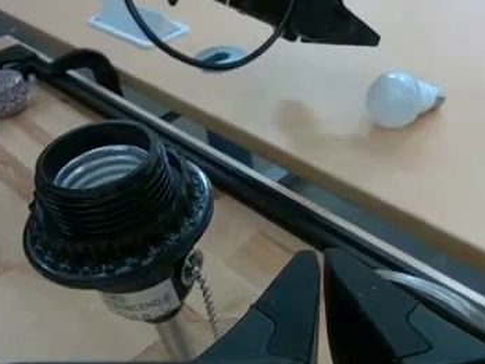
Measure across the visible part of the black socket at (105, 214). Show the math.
True size ≈ 4.8 cm
Endpoints: (33, 201), (203, 233)
Apparent size = √((203 − 33)² + (233 − 201)²) = 173 px
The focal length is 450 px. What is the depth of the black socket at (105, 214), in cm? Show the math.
Depth = focal length × true size ÷ apparent size = 450 × 4.8 ÷ 173 = 12.5 cm
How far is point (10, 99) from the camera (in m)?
0.547
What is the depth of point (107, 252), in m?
0.117
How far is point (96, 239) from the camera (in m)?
0.117
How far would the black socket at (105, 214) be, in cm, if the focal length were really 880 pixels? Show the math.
Depth = focal length × true size ÷ apparent size = 880 × 4.8 ÷ 173 = 24.4 cm
